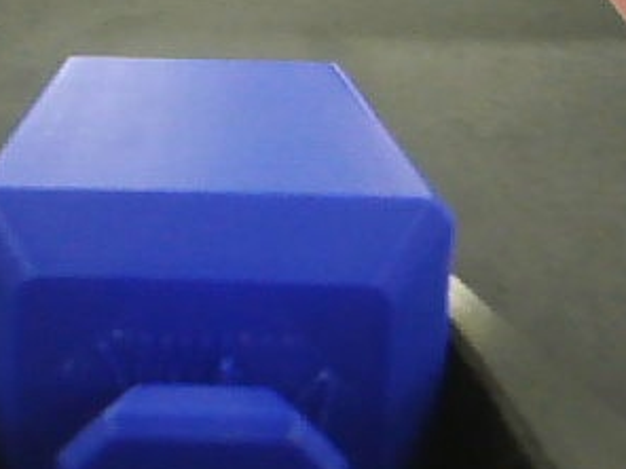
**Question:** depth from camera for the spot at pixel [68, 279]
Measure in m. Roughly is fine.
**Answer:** Around 0.09m.

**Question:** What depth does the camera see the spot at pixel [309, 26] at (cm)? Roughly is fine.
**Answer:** Around 102cm.

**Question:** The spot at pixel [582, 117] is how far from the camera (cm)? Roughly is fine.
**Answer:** Around 84cm.

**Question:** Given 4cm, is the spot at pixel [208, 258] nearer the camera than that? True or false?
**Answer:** False.

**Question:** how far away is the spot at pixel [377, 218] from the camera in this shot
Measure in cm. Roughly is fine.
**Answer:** Around 10cm.

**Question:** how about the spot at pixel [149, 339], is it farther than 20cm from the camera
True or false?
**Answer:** False.

